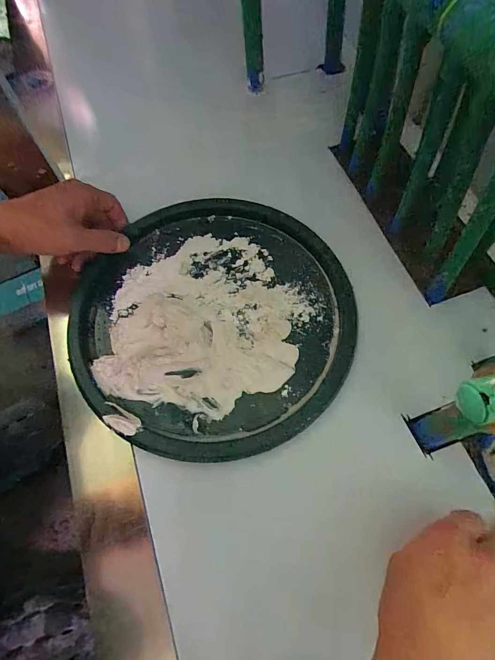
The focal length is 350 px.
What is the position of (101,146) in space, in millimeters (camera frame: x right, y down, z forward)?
(-576, -726, 1366)

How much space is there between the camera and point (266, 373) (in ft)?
1.17

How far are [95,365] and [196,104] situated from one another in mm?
994

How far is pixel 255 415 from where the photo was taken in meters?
0.34

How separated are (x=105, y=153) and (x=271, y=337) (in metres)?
1.38

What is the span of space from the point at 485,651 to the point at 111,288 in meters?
0.42

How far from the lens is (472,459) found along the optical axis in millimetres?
324

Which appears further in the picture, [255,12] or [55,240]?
[255,12]

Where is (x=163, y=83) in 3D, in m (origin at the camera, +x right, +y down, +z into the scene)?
(-0.259, -0.763, 1.070)

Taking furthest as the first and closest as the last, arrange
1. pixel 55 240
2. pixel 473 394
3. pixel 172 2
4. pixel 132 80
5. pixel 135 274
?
pixel 132 80, pixel 172 2, pixel 135 274, pixel 55 240, pixel 473 394

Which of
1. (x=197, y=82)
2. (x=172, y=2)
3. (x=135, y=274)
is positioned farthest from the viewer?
(x=197, y=82)

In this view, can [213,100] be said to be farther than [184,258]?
Yes

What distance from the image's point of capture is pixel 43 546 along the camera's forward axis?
49.9cm

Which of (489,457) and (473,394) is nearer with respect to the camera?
(473,394)

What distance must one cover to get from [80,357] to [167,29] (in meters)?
0.96

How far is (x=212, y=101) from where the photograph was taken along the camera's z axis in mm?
1028

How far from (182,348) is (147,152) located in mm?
1307

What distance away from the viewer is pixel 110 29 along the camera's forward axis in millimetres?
1018

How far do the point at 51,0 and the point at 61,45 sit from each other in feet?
0.42

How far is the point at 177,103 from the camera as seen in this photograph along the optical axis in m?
1.06

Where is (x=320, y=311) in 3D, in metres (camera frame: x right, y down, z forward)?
(0.081, -0.020, 0.383)

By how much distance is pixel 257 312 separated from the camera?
38.4cm

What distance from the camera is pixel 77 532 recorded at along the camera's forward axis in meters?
0.51
